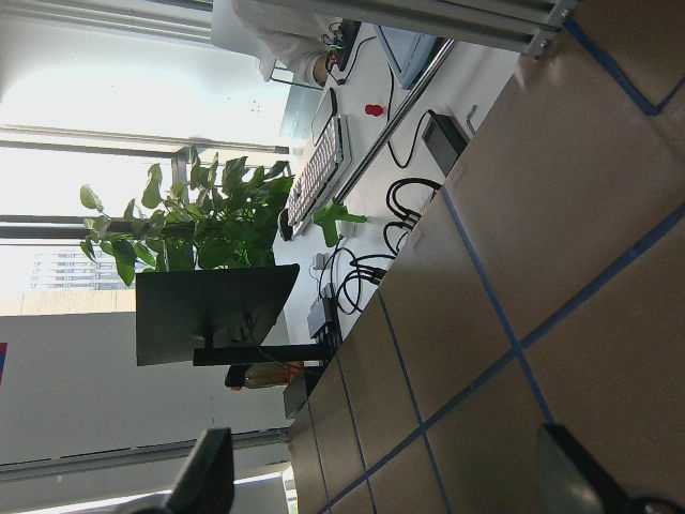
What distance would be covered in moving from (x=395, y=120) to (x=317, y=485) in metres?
0.816

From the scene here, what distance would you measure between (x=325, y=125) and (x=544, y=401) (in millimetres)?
926

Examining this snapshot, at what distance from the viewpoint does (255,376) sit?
1406mm

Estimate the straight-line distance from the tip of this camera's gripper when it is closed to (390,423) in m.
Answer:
0.669

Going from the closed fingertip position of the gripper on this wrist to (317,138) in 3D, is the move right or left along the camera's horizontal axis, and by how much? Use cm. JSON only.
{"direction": "left", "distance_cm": 8.4}

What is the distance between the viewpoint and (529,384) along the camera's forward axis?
0.507 meters

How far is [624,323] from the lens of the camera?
16.04 inches

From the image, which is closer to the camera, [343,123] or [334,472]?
[334,472]

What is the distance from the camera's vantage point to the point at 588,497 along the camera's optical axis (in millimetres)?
114

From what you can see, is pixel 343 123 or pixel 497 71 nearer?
pixel 497 71

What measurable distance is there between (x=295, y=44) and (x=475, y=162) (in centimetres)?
112.1

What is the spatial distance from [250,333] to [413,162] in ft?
1.980

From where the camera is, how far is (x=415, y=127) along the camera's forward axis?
856mm

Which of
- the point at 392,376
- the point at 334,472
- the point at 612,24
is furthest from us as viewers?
the point at 334,472

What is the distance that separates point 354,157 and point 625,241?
75.5cm

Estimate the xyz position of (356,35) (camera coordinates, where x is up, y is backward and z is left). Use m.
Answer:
(0.486, -1.095, -0.027)

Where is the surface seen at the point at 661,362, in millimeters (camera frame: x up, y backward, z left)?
(-80, -378, -242)

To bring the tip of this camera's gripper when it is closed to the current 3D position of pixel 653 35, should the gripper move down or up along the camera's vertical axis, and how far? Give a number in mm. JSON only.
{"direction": "up", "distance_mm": 229}

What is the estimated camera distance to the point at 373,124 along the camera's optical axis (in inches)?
40.14

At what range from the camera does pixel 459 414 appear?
62.0 cm

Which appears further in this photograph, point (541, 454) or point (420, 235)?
point (420, 235)

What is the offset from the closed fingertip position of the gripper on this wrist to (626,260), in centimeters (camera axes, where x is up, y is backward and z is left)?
(5.5, -24.5, -21.8)

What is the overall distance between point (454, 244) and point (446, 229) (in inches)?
1.01

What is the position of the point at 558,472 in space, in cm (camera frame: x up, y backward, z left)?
(-5.6, -12.9, -5.6)

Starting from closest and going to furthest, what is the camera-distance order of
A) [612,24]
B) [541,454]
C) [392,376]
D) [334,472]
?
[541,454] → [612,24] → [392,376] → [334,472]

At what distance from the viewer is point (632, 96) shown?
399 millimetres

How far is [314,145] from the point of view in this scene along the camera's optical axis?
1.315 metres
